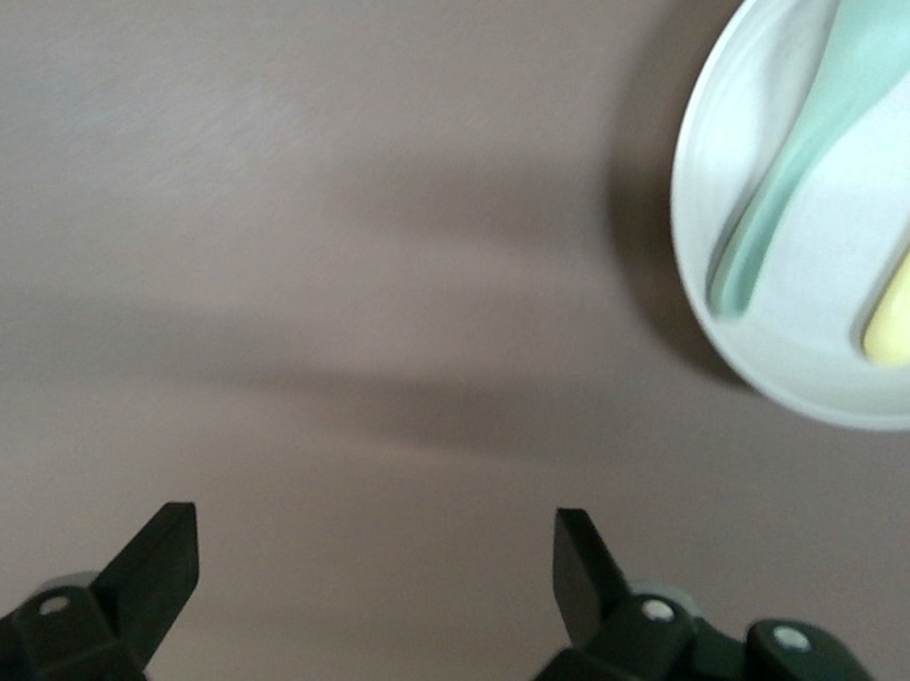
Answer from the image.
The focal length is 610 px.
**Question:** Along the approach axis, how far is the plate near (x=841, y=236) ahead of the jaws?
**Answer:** 91 millimetres.

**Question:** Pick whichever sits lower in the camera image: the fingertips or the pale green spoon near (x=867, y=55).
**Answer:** The fingertips.

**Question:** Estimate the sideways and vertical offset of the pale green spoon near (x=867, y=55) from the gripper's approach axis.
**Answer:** 180 millimetres to the right / 153 millimetres up.

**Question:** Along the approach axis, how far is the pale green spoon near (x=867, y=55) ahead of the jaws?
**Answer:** 75 millimetres.

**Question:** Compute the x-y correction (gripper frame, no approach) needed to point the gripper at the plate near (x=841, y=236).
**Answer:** 186 millimetres to the right / 86 millimetres up.

